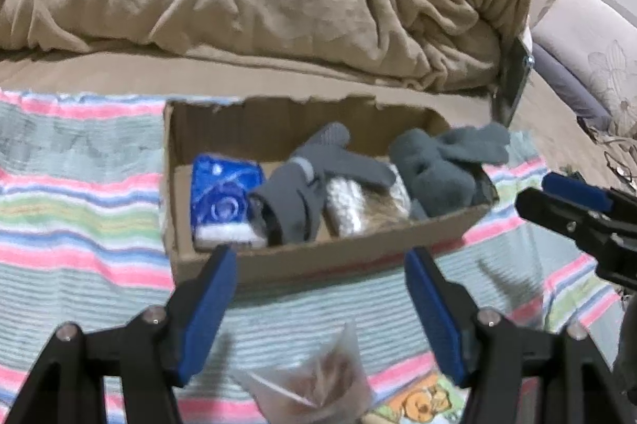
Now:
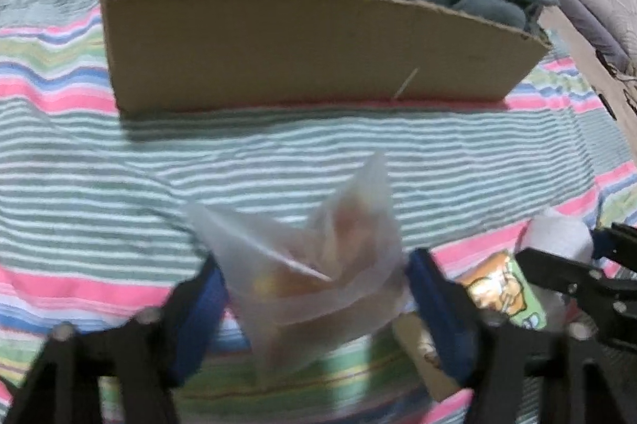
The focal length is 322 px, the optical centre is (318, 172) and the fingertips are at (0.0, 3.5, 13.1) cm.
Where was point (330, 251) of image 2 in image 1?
[319, 387]
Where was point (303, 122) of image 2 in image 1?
[302, 293]
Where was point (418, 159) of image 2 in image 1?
[382, 310]
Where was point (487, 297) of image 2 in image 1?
[422, 399]
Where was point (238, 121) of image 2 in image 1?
[259, 294]
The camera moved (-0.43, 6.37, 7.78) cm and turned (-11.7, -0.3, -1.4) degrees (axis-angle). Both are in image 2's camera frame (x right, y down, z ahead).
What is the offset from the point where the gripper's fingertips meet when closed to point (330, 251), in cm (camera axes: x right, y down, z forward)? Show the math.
In image 1: (319, 387)
Lens distortion: too large to triangulate
Depth ≈ 11.0 cm
Right of the camera = (x - centre x) * depth / focal length = (330 - 318) * 11.0 / 322 = 0.4 cm
Down from the camera = (y - centre y) * depth / focal length = (251 - 172) * 11.0 / 322 = 2.7 cm
Offset = (right, down, depth) - fingertips = (0.4, 2.7, 11.0) - (0.0, 3.5, 13.1) = (0.4, -0.8, -2.1) cm
Between the fingers? maybe
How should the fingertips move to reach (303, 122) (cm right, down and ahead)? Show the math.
In image 1: (302, 293)
Lens distortion: too large to triangulate
Depth ≈ 15.0 cm
Right of the camera = (x - centre x) * depth / focal length = (303 - 318) * 15.0 / 322 = -0.7 cm
Down from the camera = (y - centre y) * depth / focal length = (122 - 172) * 15.0 / 322 = -2.3 cm
Offset = (right, down, depth) - fingertips = (-0.7, -2.3, 15.0) - (0.0, 3.5, 13.1) = (-0.7, -5.8, 1.9) cm
Between the fingers? no
